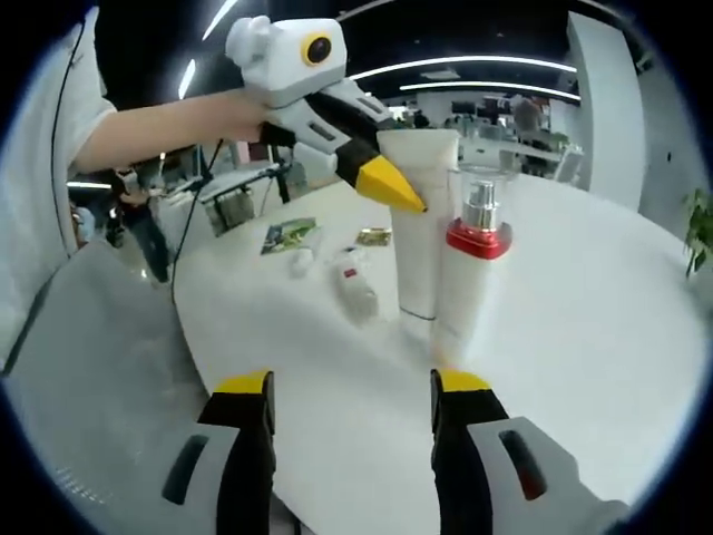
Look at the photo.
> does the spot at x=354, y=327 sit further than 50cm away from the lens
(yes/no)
no
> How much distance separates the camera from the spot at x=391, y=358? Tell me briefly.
The spot at x=391, y=358 has a depth from the camera of 21.2cm.
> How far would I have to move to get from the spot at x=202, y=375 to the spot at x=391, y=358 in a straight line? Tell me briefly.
Between the spot at x=202, y=375 and the spot at x=391, y=358, the distance is 21.4cm.
